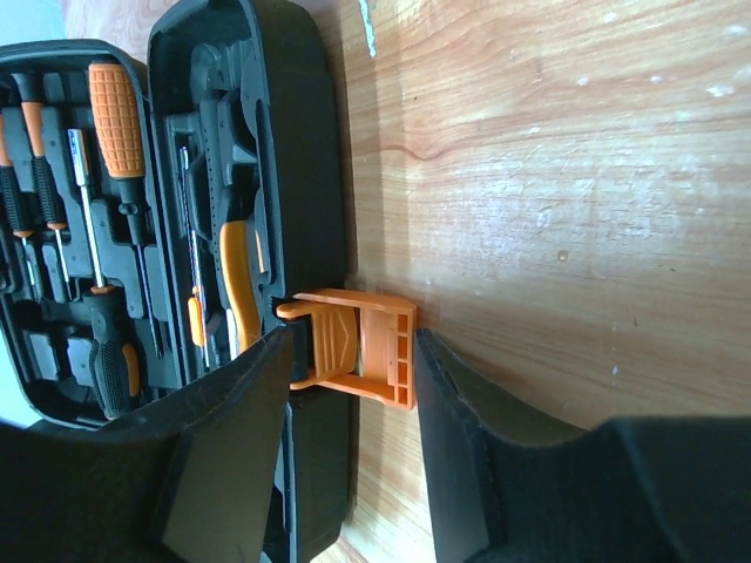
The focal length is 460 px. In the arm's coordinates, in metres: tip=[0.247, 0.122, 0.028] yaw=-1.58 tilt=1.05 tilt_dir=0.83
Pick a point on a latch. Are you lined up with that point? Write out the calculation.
Latch: pixel (365, 351)
Where the gripper would land if it went straight down: (376, 331)
Offset right in the image ~ -0.005 m
Offset up in the image ~ -0.008 m
Image right, in the arm's axes = (cos(yaw), sin(yaw)) = (cos(-1.58), sin(-1.58)) = (-0.009, -1.000)
Image up, in the arm's axes = (-sin(yaw), cos(yaw)) = (1.000, -0.009)
Move = offset right * image right + offset up * image up = -0.005 * (-0.009, -1.000) + (-0.008) * (1.000, -0.009) = (-0.008, 0.005) m
Target = tip + move = (0.247, 0.122) + (-0.008, 0.005) = (0.239, 0.127) m
Length of the move = sqrt((-0.008)**2 + 0.005**2) = 0.009 m
Lined up (within 0.02 m)? 0.009 < 0.02, so yes
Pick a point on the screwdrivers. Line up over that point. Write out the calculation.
Screwdrivers: pixel (114, 113)
Where the gripper would land if it went straight down: (376, 331)
Offset right in the image ~ -0.144 m
Offset up in the image ~ 0.080 m
Image right, in the arm's axes = (cos(yaw), sin(yaw)) = (cos(-1.58), sin(-1.58)) = (-0.009, -1.000)
Image up, in the arm's axes = (-sin(yaw), cos(yaw)) = (1.000, -0.009)
Move = offset right * image right + offset up * image up = -0.144 * (-0.009, -1.000) + 0.080 * (1.000, -0.009) = (0.081, 0.143) m
Target = tip + move = (0.247, 0.122) + (0.081, 0.143) = (0.328, 0.265) m
Length of the move = sqrt(0.081**2 + 0.143**2) = 0.164 m
Lined up before the move (within 0.02 m)? 0.164 >= 0.02, so no
